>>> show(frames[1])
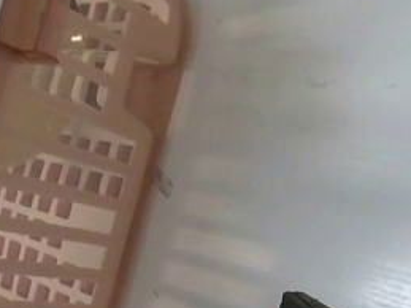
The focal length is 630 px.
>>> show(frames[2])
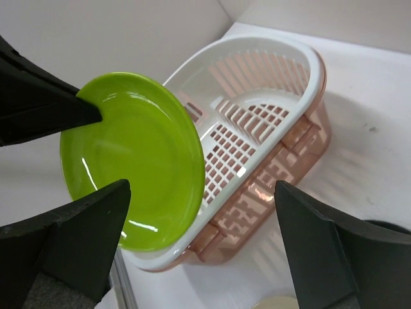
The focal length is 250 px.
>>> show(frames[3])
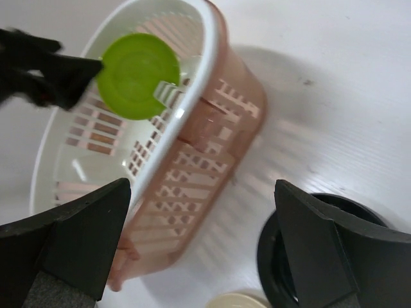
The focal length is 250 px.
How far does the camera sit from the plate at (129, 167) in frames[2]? 224 millimetres
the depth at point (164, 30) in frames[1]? 389 millimetres
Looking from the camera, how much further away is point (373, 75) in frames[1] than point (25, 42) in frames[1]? 61 millimetres
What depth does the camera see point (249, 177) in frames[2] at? 309 millimetres
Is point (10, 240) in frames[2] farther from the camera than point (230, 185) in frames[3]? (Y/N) N
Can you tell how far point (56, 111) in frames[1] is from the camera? 317 millimetres
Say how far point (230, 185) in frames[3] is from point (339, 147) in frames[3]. 158 millimetres
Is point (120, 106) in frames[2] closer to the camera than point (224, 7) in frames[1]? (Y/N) Y
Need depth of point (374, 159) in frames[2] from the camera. 381 millimetres
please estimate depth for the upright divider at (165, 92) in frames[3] 459 millimetres
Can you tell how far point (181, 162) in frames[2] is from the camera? 191 millimetres
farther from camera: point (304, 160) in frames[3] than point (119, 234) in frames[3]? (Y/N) Y
